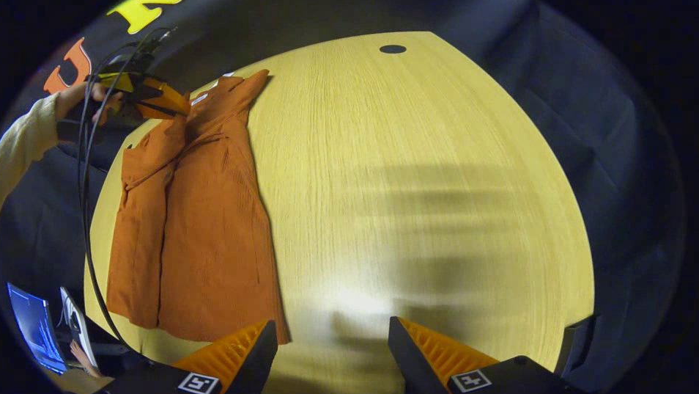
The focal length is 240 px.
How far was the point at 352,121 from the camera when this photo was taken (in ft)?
0.988

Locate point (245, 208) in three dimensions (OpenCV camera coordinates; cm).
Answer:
(-12.6, 1.2, 26.6)

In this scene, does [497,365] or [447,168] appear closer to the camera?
[497,365]

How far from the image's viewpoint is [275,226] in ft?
0.826

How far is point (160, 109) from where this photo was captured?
0.273 m

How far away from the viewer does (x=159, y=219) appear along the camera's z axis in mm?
295

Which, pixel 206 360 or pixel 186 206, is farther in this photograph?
pixel 186 206

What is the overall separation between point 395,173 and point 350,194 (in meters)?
0.054

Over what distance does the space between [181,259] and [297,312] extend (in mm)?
193

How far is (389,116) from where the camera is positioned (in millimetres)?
291

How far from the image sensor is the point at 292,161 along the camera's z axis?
0.292m

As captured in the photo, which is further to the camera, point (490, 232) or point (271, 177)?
point (271, 177)

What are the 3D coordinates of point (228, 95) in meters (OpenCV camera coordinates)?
(-0.245, -0.254, 0.411)

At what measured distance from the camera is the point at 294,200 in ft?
0.859

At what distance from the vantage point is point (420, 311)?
17.6 cm

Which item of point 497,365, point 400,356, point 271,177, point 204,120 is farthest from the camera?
point 204,120

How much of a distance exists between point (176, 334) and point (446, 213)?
0.375 metres

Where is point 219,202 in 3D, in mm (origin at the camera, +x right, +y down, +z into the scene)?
(-173, 3, 281)

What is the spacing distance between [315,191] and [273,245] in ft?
0.270

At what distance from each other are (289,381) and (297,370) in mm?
21

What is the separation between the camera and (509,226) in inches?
7.56

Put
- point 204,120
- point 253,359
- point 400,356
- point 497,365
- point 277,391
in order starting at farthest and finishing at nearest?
1. point 204,120
2. point 277,391
3. point 400,356
4. point 253,359
5. point 497,365

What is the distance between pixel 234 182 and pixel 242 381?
0.276m
